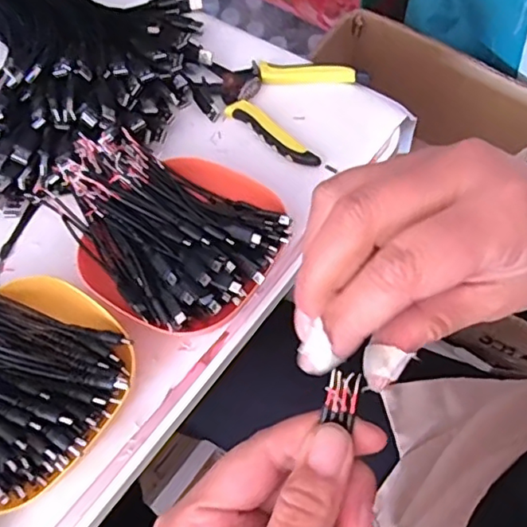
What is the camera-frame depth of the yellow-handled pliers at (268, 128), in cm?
52.9
